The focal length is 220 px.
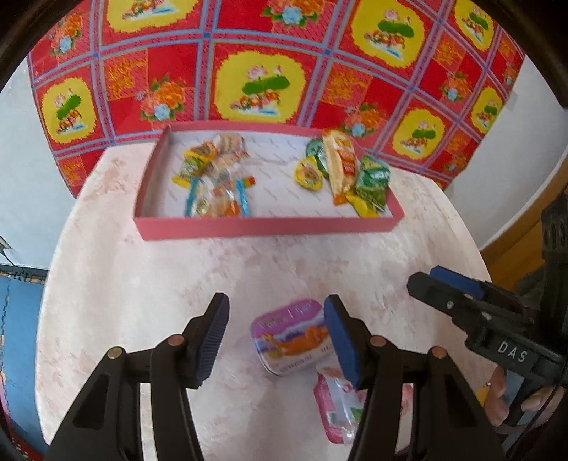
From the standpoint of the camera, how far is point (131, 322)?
0.464 feet

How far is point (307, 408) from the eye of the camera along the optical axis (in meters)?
0.136

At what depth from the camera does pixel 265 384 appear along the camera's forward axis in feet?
0.467

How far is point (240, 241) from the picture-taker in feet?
0.664

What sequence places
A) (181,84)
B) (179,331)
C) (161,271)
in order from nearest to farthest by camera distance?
(179,331), (161,271), (181,84)

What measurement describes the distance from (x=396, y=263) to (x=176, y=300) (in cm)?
23.7

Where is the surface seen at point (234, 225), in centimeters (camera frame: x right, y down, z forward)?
(-3.4, -1.4, 18.3)

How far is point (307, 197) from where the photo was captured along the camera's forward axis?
25.0cm

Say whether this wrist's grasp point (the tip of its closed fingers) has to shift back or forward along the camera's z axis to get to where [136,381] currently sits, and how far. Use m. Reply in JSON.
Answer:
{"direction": "back", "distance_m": 0.071}

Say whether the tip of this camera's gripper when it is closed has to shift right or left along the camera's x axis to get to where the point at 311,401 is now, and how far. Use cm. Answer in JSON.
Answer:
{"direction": "right", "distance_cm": 2.9}

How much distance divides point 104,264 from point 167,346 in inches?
5.82

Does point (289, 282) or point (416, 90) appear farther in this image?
point (416, 90)

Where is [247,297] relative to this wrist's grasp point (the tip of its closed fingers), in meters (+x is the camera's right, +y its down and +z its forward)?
(-0.023, 0.012, 0.046)

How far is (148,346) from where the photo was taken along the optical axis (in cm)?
13.6

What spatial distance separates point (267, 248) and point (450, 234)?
32.7cm

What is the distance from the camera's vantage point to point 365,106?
10.26 inches

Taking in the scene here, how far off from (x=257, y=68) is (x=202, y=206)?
7.37 inches

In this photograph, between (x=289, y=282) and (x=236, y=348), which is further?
(x=289, y=282)

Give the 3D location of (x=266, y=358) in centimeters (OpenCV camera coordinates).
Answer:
(-0.6, 8.4, 14.1)

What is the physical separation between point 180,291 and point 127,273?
2.14 inches

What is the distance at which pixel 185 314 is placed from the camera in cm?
15.8

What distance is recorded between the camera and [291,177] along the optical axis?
263mm

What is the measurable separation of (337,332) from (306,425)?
0.366 ft

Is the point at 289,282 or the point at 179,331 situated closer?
the point at 179,331

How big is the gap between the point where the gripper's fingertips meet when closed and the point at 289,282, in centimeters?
6.3

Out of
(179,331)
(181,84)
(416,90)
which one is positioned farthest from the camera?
(416,90)

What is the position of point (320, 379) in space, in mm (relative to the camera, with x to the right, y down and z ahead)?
(35, 107, 141)
